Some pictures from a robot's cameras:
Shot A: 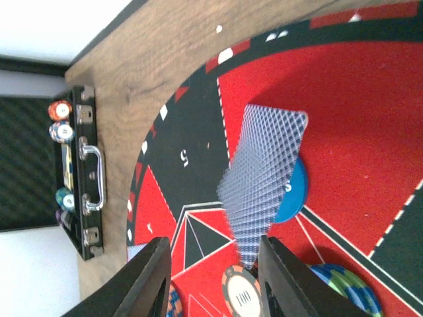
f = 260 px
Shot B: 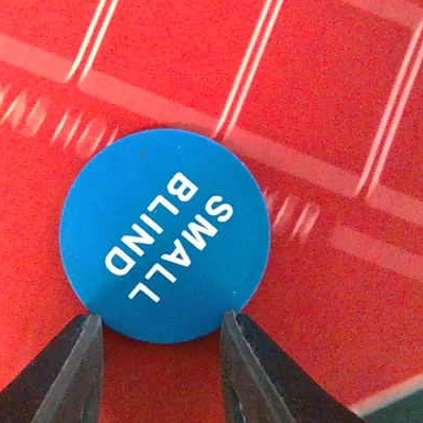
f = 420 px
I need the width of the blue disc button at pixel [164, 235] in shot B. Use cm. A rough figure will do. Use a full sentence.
The estimated width of the blue disc button at pixel [164, 235] in shot B is 5 cm.
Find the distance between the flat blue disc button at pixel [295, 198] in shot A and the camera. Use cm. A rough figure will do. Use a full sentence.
The image puts the flat blue disc button at pixel [295, 198] in shot A at a depth of 14 cm.
